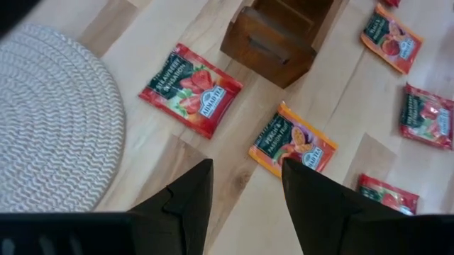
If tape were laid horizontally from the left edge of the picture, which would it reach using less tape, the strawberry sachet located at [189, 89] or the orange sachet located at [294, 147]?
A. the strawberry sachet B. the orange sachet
A. the strawberry sachet
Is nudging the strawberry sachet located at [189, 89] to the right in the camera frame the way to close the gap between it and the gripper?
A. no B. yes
B. yes
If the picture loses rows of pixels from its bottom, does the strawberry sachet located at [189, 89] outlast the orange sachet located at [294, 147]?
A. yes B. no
A. yes
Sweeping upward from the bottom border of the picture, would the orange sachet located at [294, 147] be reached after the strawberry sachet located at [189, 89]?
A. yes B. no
B. no
